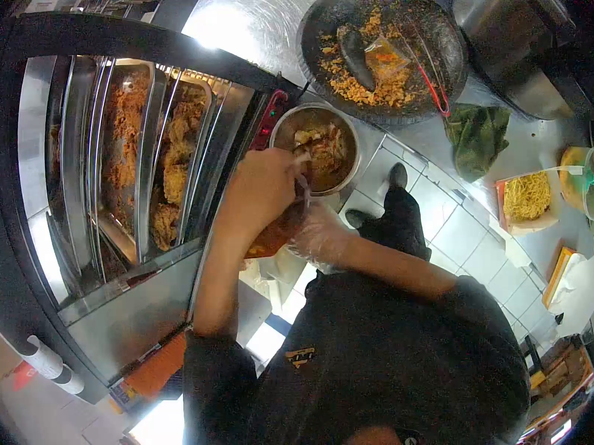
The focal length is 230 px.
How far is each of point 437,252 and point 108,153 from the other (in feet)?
5.173

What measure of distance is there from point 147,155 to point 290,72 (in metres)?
0.371

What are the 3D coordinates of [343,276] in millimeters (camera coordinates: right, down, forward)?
(65, 76, 309)

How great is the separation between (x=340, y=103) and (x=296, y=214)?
0.783 feet

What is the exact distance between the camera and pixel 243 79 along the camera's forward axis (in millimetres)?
369

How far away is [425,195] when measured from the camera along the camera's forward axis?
1137mm

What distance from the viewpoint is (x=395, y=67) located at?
1.120 feet

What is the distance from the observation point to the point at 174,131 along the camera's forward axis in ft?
1.107

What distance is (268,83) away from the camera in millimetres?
370

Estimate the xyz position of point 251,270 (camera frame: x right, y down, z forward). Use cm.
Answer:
(-13.2, 14.0, 65.2)

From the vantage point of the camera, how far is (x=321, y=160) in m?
0.443

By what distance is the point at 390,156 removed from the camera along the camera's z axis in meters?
1.164

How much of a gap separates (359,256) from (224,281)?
0.188 meters

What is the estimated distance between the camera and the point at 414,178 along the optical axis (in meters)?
1.140

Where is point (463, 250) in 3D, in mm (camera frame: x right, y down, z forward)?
(1041, 177, 1145)

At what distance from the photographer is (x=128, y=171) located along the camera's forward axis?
34.8 centimetres

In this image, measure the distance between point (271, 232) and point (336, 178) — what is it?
236 mm
